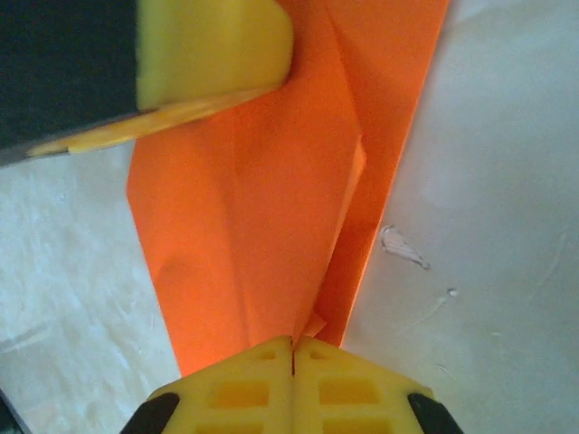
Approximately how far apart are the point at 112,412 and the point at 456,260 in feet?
0.587

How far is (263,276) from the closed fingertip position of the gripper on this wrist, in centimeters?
2.4

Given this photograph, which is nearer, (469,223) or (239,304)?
(469,223)

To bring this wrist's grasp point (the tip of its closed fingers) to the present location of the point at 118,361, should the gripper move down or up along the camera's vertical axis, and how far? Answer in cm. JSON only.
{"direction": "down", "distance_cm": 3.0}

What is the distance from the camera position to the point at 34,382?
0.773 feet

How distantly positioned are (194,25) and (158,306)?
0.358 ft

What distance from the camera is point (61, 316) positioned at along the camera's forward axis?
0.201 meters

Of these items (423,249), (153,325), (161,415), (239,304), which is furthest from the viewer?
(153,325)

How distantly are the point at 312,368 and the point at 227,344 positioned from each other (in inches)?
2.08

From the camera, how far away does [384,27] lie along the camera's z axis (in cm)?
7.8

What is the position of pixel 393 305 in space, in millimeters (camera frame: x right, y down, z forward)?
(24, 20, 83)

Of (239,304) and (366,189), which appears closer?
(366,189)

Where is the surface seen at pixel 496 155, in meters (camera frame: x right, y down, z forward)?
(0.040, -0.013, 0.068)

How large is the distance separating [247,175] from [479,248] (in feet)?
0.209

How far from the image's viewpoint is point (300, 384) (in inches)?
2.62

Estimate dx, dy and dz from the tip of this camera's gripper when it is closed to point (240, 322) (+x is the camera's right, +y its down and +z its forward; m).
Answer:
(-0.016, -0.003, 0.020)

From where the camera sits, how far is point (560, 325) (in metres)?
0.064

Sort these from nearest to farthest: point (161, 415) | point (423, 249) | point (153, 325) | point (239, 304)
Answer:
point (161, 415)
point (423, 249)
point (239, 304)
point (153, 325)

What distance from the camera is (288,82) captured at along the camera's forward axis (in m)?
0.094

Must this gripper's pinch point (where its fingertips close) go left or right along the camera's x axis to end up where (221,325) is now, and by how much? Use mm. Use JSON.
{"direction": "left", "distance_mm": 23}

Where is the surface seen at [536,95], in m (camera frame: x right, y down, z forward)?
(0.045, -0.023, 0.064)

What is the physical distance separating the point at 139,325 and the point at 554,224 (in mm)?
149

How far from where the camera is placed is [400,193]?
80 mm

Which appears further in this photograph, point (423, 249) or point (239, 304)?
point (239, 304)

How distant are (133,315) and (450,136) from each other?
0.465 feet

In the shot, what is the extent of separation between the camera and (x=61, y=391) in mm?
210

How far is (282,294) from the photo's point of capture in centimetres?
10.2
